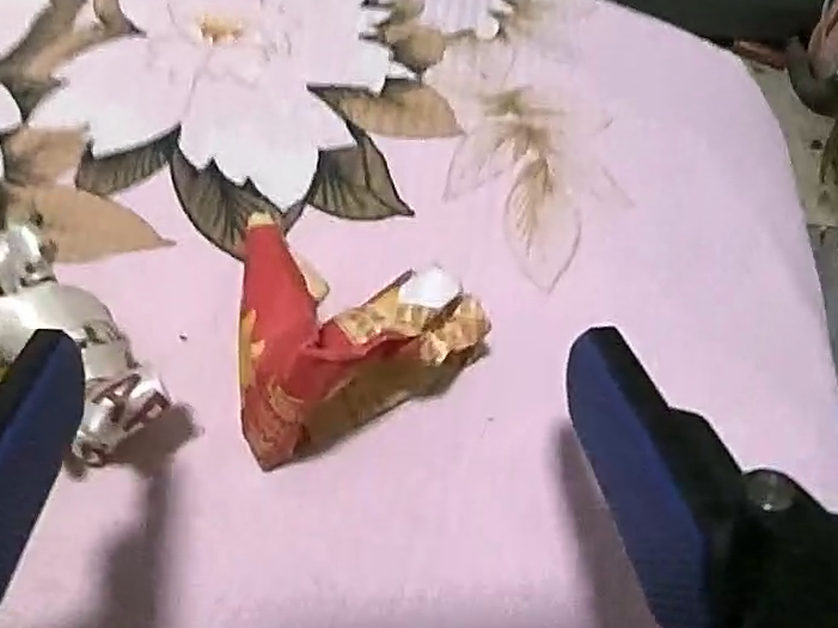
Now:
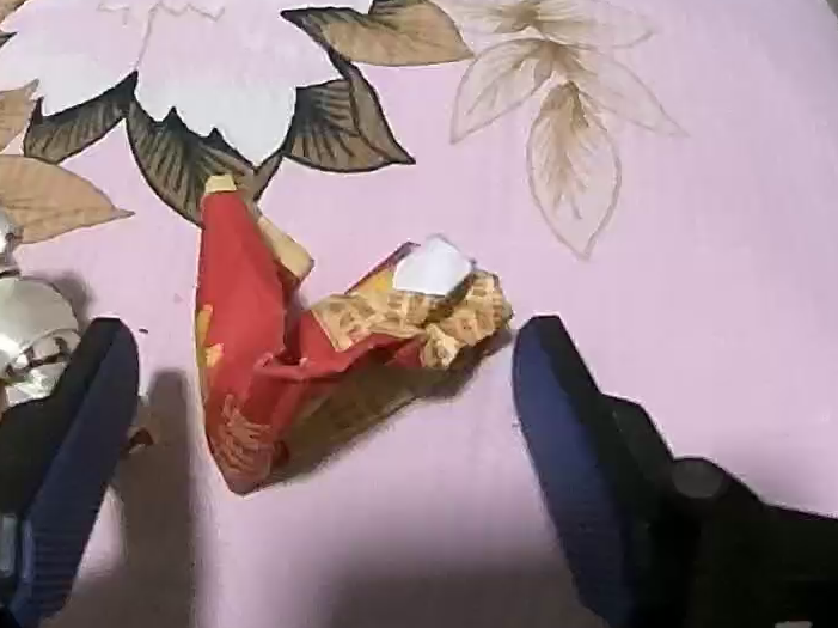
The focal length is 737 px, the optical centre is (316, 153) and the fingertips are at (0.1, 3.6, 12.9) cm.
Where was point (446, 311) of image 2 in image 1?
[439, 322]
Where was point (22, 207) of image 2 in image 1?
[71, 231]
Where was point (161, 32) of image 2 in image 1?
[203, 93]
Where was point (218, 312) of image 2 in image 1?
[261, 315]
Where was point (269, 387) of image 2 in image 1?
[308, 366]
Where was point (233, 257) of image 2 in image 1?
[274, 274]
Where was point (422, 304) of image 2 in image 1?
[422, 314]
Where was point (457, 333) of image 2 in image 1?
[447, 339]
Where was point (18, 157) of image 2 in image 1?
[69, 188]
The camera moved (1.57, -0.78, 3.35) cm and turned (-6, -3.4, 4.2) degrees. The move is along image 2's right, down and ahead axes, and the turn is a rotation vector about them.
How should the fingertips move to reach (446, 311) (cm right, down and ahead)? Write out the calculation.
Match in image 1: (439, 322)
Lens distortion: small
Without the rotation = (439, 322) rotated by (6, 3.4, -4.2) degrees = (491, 233)
Parallax in y = 233 - 311 = -78 px
Pixels from centre = 233 - 153 = 80 px
Depth = (focal length * move down - pixels from centre * move ahead) / parallax = (737 * (-0.78) - 80 * 3.35) / (-78) = (-574.86 - 268) / (-78) = -842.86 / (-78) = 10.8 cm
Right of the camera = (x - centre x) * depth / focal length = (446 - 316) * 10.8 / 737 = 1.9 cm
Down from the camera = (y - centre y) * depth / focal length = (311 - 153) * 10.8 / 737 = 2.3 cm
Offset = (right, down, depth) - fingertips = (1.9, 2.3, 10.8) - (0.1, 3.6, 12.9) = (1.8, -1.3, -2.1) cm
Is that point where the fingertips would close? maybe
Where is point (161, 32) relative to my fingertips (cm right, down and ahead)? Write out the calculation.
Match in image 1: (203, 93)
Lens distortion: small
Without the rotation = (203, 93) rotated by (6, 3.4, -4.2) degrees = (239, 22)
Parallax in x = 239 - 161 = 78 px
Pixels from centre = 239 - 316 = -77 px
Depth = (focal length * move right - pixels from centre * move ahead) / parallax = (737 * 1.57 - (-77) * 3.35) / 78 = (1157.09 - (-257.95)) / 78 = 1415.04 / 78 = 18.1 cm
Right of the camera = (x - centre x) * depth / focal length = (161 - 316) * 18.1 / 737 = -3.8 cm
Down from the camera = (y - centre y) * depth / focal length = (32 - 153) * 18.1 / 737 = -3.0 cm
Offset = (right, down, depth) - fingertips = (-3.8, -3.0, 18.1) - (0.1, 3.6, 12.9) = (-3.9, -6.6, 5.2) cm
Is that point where the fingertips would close? no
